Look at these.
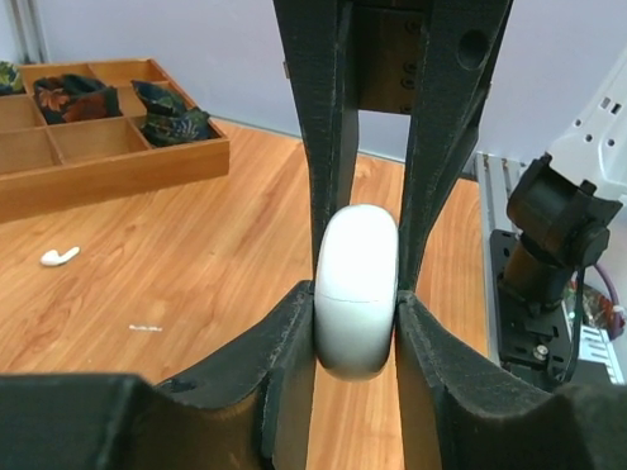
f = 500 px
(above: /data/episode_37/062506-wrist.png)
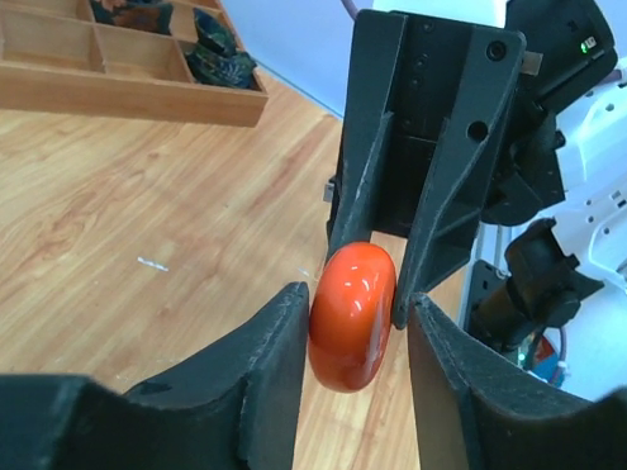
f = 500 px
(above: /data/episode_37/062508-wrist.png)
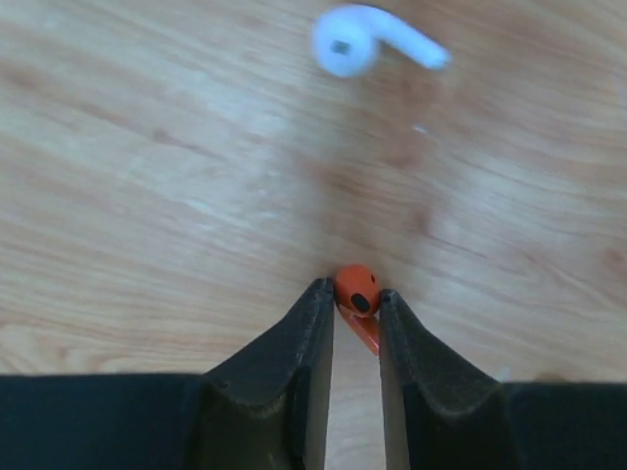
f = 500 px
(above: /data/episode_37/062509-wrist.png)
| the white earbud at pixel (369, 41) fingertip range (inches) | 2.8 |
